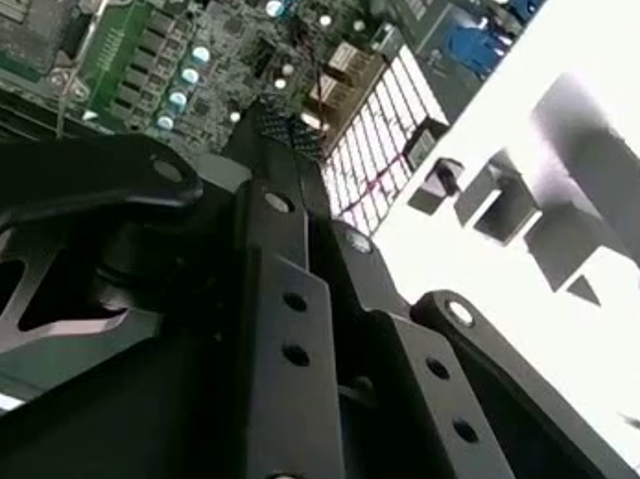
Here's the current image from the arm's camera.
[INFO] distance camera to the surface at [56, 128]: 359 millimetres
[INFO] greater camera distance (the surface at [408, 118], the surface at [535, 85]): The surface at [408, 118]
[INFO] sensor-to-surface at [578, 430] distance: 105 millimetres
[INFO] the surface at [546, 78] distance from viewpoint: 208 millimetres
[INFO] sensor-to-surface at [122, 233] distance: 103 millimetres
